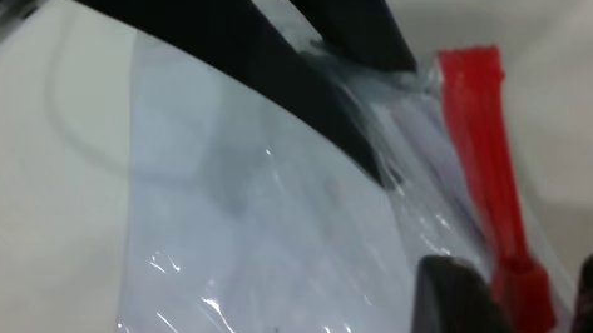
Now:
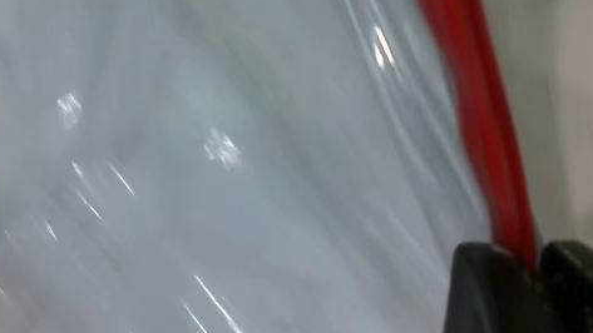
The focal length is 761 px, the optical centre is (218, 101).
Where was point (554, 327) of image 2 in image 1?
on the gripper
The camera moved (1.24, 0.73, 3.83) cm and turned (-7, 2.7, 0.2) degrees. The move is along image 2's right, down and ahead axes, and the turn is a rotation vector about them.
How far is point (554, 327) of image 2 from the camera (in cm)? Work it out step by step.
Match in image 1: it moves with the camera, so can't triangulate
Depth by eye ≈ 9.9 cm
